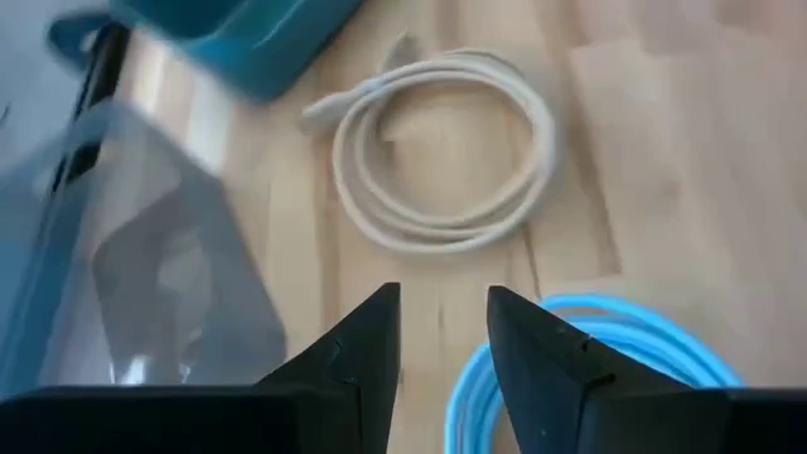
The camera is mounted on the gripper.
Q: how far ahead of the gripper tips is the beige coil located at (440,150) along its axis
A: Approximately 185mm.
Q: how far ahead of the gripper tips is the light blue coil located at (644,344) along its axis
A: Approximately 65mm.
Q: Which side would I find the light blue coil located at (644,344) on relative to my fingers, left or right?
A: Should be right.
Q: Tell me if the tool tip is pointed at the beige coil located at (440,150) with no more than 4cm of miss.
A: yes
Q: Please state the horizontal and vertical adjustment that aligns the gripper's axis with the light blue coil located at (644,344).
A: Shift 102mm to the right and 60mm down.
